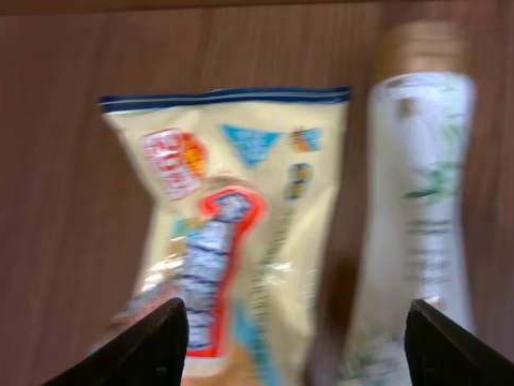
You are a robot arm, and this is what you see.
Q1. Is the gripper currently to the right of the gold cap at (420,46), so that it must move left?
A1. no

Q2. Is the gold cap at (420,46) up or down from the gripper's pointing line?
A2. up

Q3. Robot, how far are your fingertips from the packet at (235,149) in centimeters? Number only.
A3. 11.9

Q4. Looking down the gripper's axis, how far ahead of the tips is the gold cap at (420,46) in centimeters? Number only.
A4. 10.4

